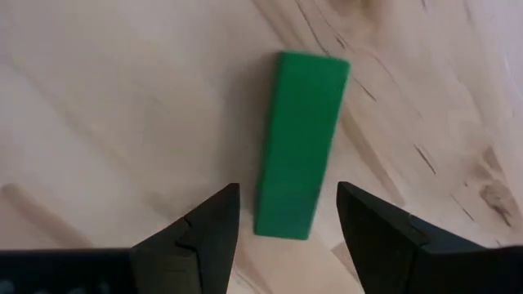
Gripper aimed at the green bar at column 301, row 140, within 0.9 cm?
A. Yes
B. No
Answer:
B
